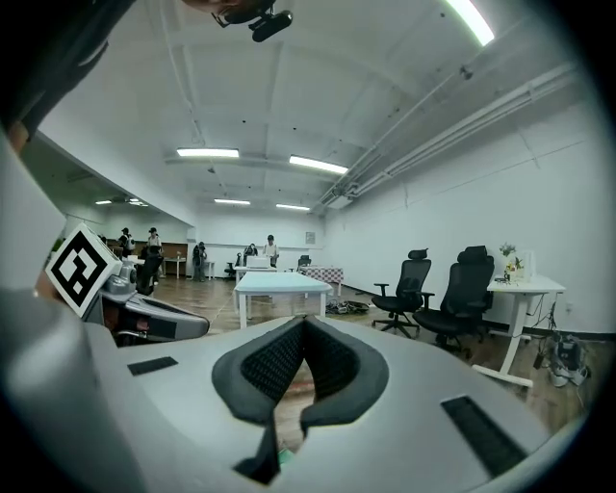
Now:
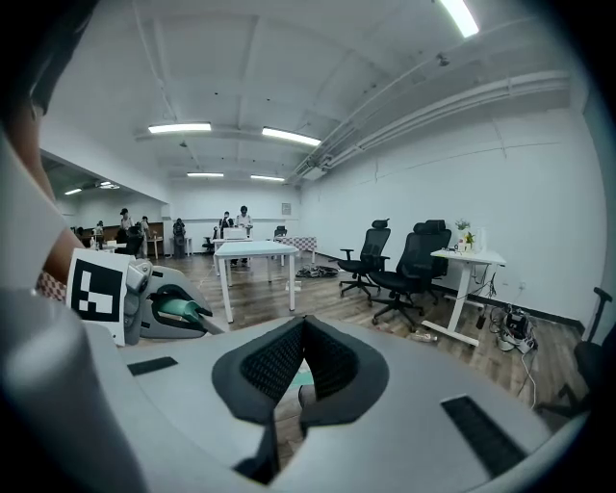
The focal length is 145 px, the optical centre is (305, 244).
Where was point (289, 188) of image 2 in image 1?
[313, 217]
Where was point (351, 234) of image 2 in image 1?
[384, 266]
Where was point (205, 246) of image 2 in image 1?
[227, 271]
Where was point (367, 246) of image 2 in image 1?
[404, 279]
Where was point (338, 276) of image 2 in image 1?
[369, 313]
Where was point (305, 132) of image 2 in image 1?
[332, 160]
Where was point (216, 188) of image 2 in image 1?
[242, 215]
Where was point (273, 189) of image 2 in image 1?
[298, 218]
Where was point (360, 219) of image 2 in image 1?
[393, 249]
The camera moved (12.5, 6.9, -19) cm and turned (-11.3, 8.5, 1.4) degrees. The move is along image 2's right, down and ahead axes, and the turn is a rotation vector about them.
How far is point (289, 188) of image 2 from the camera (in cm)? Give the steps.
Same point in image 1: (313, 217)
Lens distortion: small
Corrected for the turn = (313, 217) rotated by (11.3, -8.5, -1.4) degrees = (290, 186)
Parallax in y = 186 - 188 = -2 px, too small to triangulate
Estimated depth: about 640.9 cm
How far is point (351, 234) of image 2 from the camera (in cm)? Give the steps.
Same point in image 1: (384, 266)
Lens distortion: too large to triangulate
Estimated depth: about 385.6 cm
